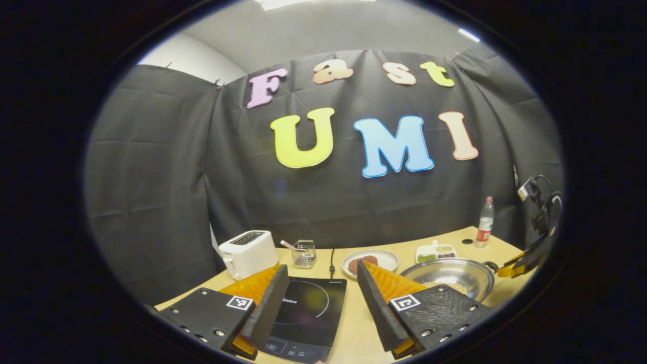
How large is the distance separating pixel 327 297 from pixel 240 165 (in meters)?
0.858

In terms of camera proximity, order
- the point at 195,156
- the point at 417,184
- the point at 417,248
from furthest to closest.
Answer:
the point at 195,156
the point at 417,184
the point at 417,248

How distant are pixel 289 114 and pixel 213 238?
1.001m

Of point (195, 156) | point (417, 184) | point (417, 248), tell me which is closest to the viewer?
point (417, 248)

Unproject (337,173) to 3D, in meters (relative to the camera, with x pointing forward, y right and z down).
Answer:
(0.776, 0.071, -0.064)

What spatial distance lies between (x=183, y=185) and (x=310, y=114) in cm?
86.6

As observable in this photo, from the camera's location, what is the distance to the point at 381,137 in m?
0.734

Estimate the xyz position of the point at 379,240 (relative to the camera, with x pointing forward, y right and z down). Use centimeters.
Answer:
(75.0, 28.8, 32.0)

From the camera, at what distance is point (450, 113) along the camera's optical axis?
64.2cm

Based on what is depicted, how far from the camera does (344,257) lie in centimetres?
65.5

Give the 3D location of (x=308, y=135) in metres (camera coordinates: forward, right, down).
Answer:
(0.802, -0.076, -0.295)

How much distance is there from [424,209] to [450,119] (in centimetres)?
62.0

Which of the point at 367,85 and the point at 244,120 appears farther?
the point at 244,120

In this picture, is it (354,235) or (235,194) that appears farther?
(235,194)

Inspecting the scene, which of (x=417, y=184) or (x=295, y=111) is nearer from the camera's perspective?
(x=417, y=184)

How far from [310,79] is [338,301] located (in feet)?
3.941

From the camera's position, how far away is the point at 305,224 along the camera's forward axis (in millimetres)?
811

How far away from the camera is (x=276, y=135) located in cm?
81.7

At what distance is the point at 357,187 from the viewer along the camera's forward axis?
30.14 inches

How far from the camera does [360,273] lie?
13.1cm

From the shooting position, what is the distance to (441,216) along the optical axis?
67.5cm

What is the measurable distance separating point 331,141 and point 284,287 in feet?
2.440

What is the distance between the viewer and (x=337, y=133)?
2.534ft
